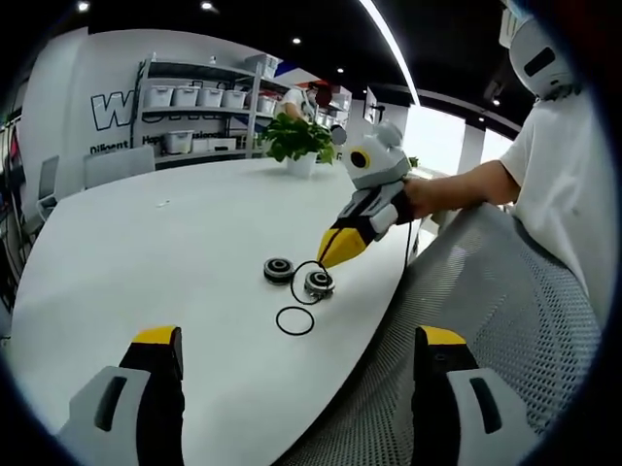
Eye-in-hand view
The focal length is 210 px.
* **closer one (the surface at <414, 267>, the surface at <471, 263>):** The surface at <471, 263>.
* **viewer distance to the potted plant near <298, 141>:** 86.6 cm.
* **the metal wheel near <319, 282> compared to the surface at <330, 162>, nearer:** The metal wheel near <319, 282>.
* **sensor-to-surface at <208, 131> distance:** 240.0 cm.
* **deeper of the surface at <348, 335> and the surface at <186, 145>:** The surface at <186, 145>.
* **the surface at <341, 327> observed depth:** 22.5 cm.
